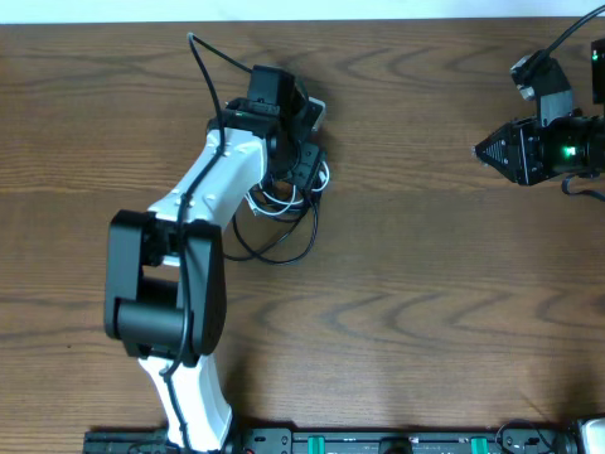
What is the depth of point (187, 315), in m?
0.503
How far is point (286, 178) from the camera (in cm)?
84.4
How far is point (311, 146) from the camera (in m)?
0.837
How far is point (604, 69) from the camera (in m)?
0.529
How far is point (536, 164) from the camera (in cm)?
60.8
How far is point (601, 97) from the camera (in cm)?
53.7
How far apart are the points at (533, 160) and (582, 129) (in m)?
0.059
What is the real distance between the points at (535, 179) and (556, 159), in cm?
3.0
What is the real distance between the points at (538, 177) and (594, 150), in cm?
7.1
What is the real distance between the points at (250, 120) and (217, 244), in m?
0.218
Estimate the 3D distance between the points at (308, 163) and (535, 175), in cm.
34.6
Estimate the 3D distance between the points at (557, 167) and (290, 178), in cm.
38.8
